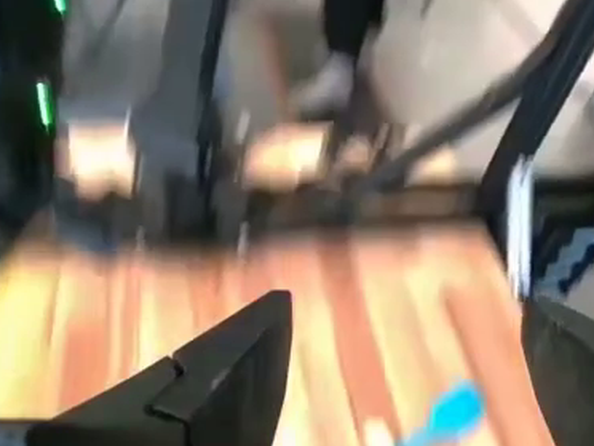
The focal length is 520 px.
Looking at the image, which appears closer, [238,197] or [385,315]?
[385,315]

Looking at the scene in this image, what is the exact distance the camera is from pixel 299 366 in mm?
507

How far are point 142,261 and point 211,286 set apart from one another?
0.261ft

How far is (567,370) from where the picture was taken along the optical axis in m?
0.081

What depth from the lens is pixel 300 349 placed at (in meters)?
0.521

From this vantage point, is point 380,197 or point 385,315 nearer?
point 385,315

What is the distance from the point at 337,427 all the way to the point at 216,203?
0.913ft

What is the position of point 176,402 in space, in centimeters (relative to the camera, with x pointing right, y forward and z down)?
(-1.5, 6.6, 2.2)

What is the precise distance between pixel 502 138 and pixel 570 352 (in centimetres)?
53.8

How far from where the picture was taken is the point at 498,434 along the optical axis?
475 millimetres

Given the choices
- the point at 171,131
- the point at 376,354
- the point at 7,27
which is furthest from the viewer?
the point at 376,354

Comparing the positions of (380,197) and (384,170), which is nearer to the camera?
(384,170)

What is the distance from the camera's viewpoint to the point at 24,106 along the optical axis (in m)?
0.278

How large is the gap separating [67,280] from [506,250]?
0.490 metres

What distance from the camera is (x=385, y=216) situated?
634 millimetres

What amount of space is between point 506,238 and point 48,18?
523mm

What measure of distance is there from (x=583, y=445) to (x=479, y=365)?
0.484 metres

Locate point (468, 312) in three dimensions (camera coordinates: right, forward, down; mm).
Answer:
(196, 566, 102)

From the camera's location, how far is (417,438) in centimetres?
46.7

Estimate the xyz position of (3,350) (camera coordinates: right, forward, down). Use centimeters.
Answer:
(-26.0, 49.4, 11.5)

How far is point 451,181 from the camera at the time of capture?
0.693 meters

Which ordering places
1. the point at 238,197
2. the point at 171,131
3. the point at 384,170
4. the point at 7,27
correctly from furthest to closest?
the point at 238,197
the point at 384,170
the point at 171,131
the point at 7,27

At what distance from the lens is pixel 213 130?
48.5 cm
